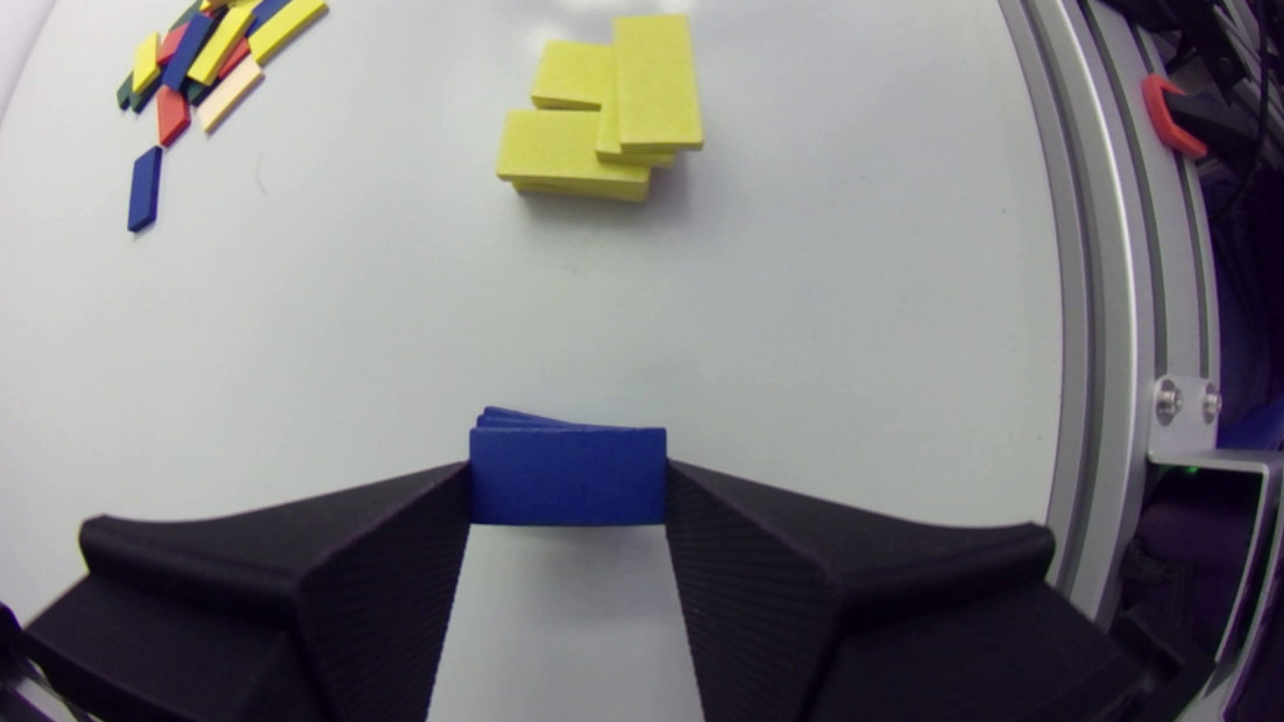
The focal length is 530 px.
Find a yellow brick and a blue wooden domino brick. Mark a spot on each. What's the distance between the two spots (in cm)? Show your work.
Yellow brick: pixel (657, 96), depth ≈ 12.3 cm
Blue wooden domino brick: pixel (558, 474), depth ≈ 14.1 cm
Gap across the image ≈ 10.2 cm
Depth gap = 14.1 − 12.3 = 1.8 cm
Straight-line distance = √(gap across the image² + depth gap²) = √(10.2² + 1.8²) = 10.4 cm
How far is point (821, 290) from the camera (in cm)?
14.4
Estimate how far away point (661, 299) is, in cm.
15.3
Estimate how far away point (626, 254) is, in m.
0.156
